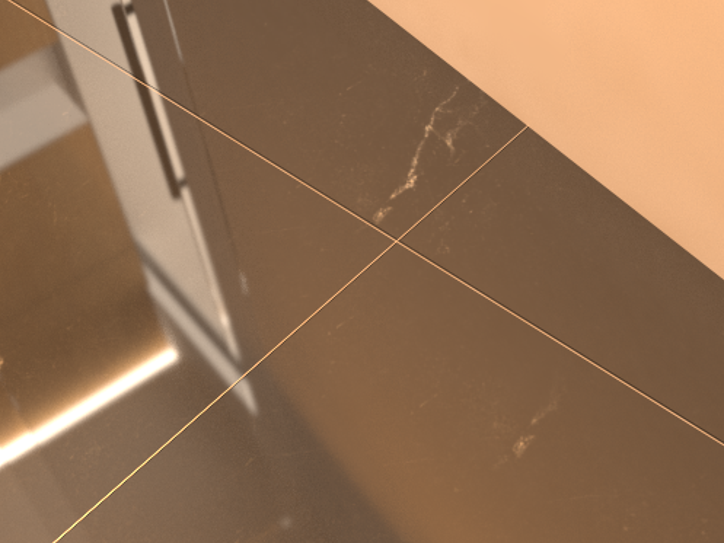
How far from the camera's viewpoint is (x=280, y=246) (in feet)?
7.05

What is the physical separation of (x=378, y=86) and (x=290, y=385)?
2.20 feet

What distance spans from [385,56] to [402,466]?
897mm

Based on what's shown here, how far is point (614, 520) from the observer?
175 cm

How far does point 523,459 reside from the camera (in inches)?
72.0

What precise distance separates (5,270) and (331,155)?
592mm

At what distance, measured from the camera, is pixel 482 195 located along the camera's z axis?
2.17 m

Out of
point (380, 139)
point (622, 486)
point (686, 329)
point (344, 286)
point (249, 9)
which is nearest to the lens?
point (622, 486)

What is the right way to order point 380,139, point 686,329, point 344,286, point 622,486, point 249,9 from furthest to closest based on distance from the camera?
point 249,9, point 380,139, point 344,286, point 686,329, point 622,486

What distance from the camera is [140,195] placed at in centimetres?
226

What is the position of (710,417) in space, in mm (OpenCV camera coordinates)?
(498, 209, 1844)

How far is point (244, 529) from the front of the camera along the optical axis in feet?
5.91

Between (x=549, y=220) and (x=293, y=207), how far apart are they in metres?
0.43

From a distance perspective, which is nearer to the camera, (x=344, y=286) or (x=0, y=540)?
(x=0, y=540)

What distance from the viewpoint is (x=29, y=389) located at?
79.0 inches

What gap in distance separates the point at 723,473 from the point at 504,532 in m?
0.32

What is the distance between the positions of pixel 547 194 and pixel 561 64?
21 cm

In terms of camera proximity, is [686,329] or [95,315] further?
[95,315]

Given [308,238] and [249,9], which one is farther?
[249,9]

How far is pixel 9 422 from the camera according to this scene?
6.46 ft

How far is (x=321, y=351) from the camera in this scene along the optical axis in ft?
6.54

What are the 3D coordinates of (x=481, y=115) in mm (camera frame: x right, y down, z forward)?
(209, -271, 2299)

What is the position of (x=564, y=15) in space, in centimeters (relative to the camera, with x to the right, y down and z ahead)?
(31, -39, 200)
